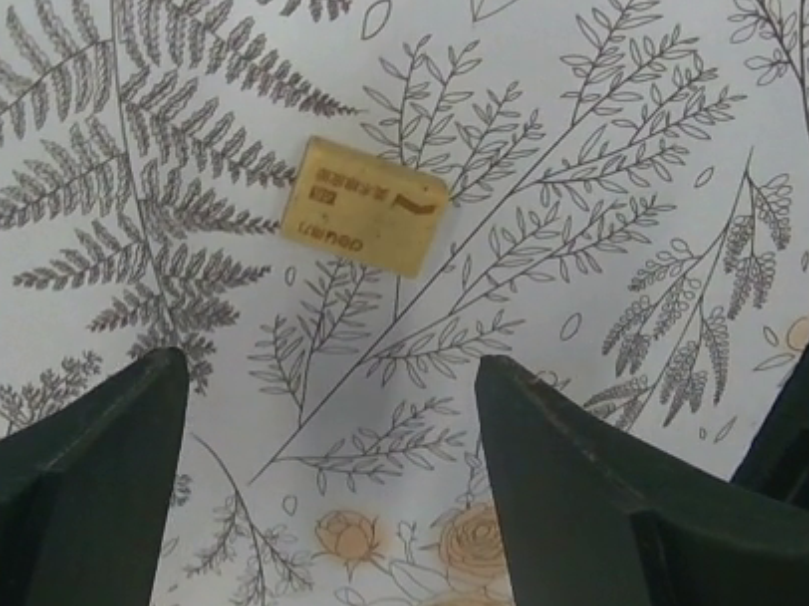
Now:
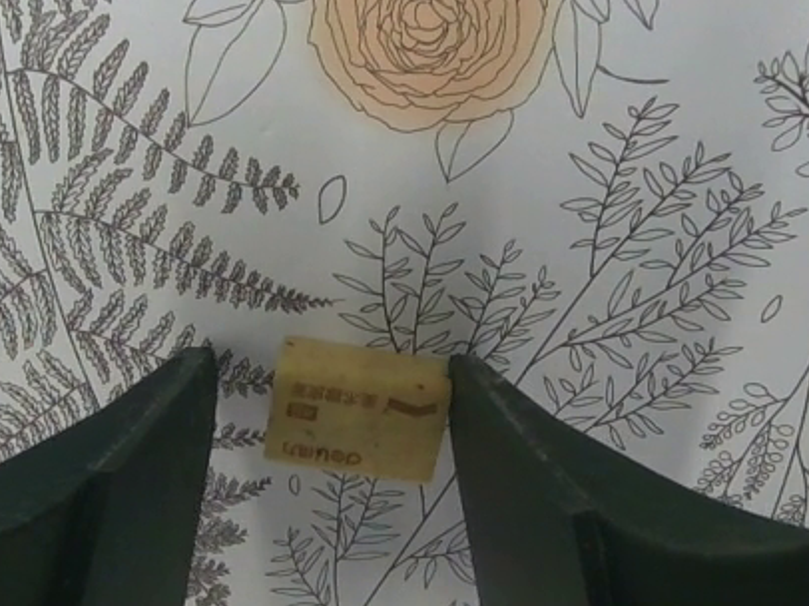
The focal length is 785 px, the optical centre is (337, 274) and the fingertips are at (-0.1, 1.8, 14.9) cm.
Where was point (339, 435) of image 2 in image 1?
[349, 222]
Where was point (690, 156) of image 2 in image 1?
[668, 34]
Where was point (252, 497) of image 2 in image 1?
[250, 282]
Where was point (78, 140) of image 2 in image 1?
out of view
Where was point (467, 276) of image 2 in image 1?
[473, 107]
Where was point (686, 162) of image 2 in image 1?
[664, 39]
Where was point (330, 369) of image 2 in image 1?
[351, 163]
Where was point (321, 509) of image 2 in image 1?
[309, 301]
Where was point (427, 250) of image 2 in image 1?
[445, 78]
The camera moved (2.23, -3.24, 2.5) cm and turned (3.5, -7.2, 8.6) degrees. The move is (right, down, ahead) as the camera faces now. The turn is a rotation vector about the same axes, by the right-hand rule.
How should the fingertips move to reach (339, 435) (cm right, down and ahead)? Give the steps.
Match in image 1: (349, 222)
Lens distortion: small
Corrected for the turn = (349, 222) rotated by (-3.5, 7.2, -8.6) degrees = (443, 261)
Disparity in y = 261 - 435 = -174 px
Pixels from centre = 261 - 274 = -13 px
Depth = (focal length × move down - pixels from centre × move ahead) / disparity = (785 × (-3.24) - (-13) × 2.5) / (-174) = (-2543.4 - (-32.5)) / (-174) = -2510.9 / (-174) = 14.4 cm
Right of the camera = (x - centre x) × depth / focal length = (339 - 337) × 14.4 / 785 = 0.0 cm
Down from the camera = (y - centre y) × depth / focal length = (435 - 274) × 14.4 / 785 = 3.0 cm
Offset = (right, down, depth) - fingertips = (0.0, 3.0, 14.4) - (-0.1, 1.8, 14.9) = (0.1, 1.2, -0.5) cm
Is that point where the fingertips would close? yes
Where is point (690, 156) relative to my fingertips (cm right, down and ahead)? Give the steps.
Match in image 1: (668, 34)
Lens distortion: small
Corrected for the turn = (668, 34) rotated by (-3.5, 7.2, -8.6) degrees = (744, 17)
Disparity in y = 17 - 156 = -139 px
Pixels from centre = 17 - 274 = -257 px
Depth = (focal length × move down - pixels from centre × move ahead) / disparity = (785 × (-3.24) - (-257) × 2.5) / (-139) = (-2543.4 - (-642.5)) / (-139) = -1900.9 / (-139) = 13.7 cm
Right of the camera = (x - centre x) × depth / focal length = (690 - 337) × 13.7 / 785 = 6.2 cm
Down from the camera = (y - centre y) × depth / focal length = (156 - 274) × 13.7 / 785 = -2.1 cm
Offset = (right, down, depth) - fingertips = (6.2, -2.1, 13.7) - (-0.1, 1.8, 14.9) = (6.3, -3.9, -1.2) cm
Is that point where the fingertips would close? no
